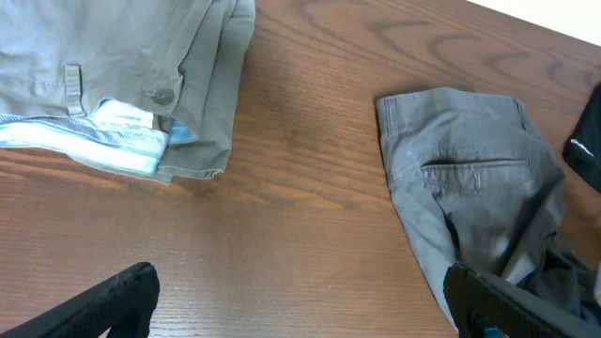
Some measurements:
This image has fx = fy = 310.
lateral gap to the grey cloth located at [474, 174]:
right 20.9 centimetres
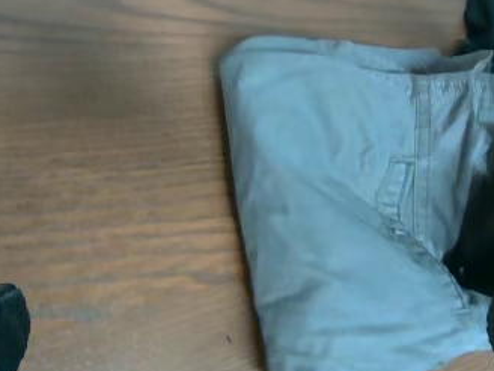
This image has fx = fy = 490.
lateral gap to the grey cloth located at [366, 125]:
right 8.2 centimetres
